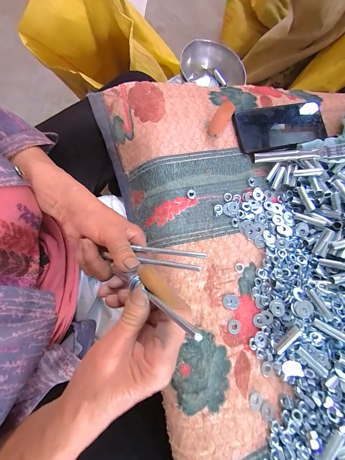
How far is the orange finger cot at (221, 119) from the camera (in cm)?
34.7
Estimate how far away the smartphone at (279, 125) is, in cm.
35.5
